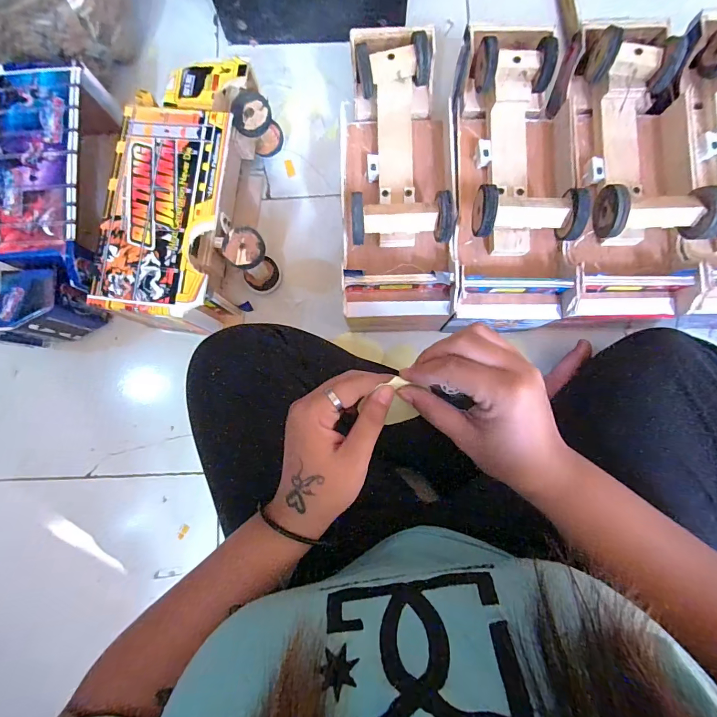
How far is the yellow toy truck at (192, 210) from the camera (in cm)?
51.3
